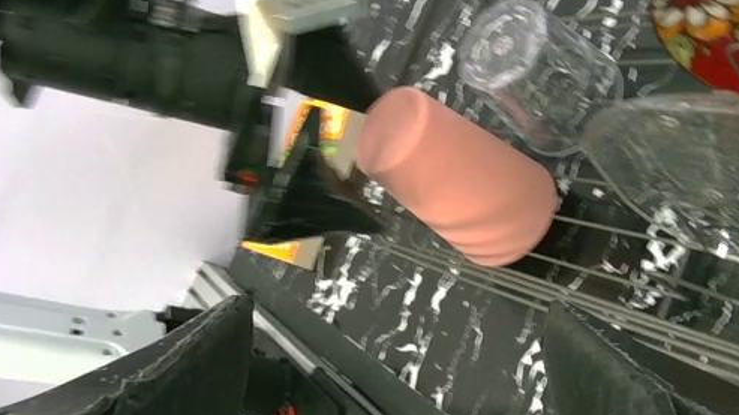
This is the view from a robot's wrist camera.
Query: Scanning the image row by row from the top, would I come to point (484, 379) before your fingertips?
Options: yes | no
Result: no
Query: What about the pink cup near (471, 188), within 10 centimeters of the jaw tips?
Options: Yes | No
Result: No
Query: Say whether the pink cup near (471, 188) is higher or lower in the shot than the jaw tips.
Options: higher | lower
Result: higher
